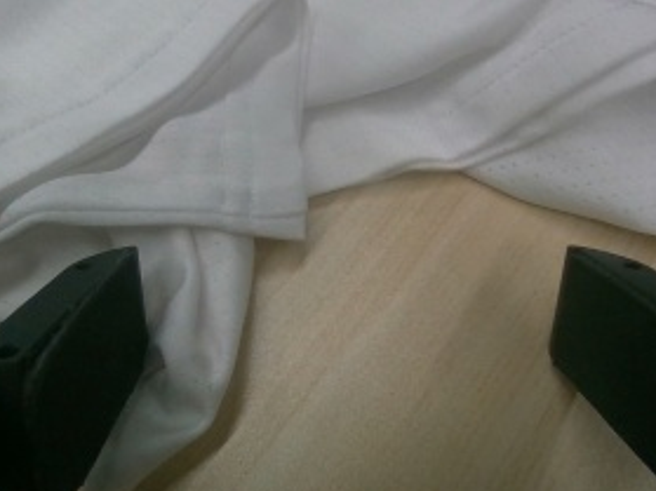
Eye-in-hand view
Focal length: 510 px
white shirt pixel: x=151, y=102
